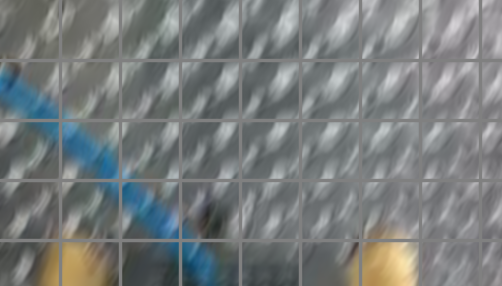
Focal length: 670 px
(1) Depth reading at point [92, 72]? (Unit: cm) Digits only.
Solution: 27.9
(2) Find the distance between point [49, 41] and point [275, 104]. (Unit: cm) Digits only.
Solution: 9.8
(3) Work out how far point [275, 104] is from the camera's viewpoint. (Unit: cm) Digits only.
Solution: 29.3
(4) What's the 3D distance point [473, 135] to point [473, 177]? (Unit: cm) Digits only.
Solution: 2.1
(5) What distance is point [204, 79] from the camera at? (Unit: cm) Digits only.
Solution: 28.6
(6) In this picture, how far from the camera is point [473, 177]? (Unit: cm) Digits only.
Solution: 31.7
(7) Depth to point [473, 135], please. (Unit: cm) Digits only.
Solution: 30.8
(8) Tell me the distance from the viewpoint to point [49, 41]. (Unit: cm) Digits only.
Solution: 27.3
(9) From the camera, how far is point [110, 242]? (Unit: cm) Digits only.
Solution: 31.1
